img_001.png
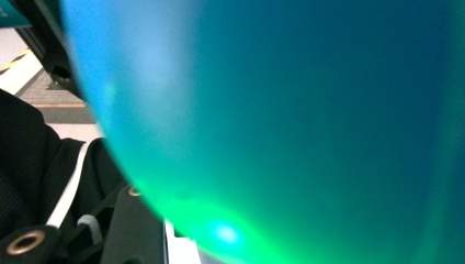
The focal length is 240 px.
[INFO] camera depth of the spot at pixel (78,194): 31 centimetres.
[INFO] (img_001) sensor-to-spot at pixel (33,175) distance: 27 centimetres.
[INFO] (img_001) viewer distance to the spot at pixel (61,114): 143 centimetres.
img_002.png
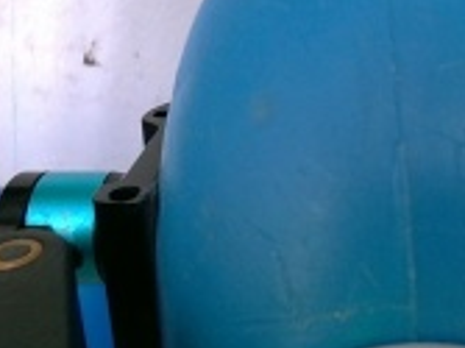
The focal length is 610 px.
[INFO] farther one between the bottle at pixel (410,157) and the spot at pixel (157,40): The spot at pixel (157,40).
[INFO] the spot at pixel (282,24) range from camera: 7 centimetres.
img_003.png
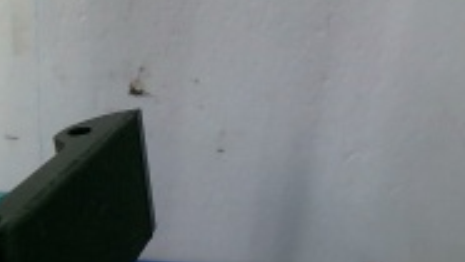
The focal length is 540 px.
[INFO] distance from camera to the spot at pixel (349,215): 24 centimetres.
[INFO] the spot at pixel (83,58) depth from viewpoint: 24 centimetres.
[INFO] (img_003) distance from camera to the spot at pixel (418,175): 23 centimetres.
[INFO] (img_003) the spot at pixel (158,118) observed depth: 24 centimetres.
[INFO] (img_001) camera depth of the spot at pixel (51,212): 29 centimetres.
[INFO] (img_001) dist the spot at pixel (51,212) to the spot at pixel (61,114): 142 centimetres.
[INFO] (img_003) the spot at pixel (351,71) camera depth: 22 centimetres.
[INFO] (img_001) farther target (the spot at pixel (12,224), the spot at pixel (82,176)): The spot at pixel (82,176).
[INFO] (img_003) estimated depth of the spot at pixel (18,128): 25 centimetres.
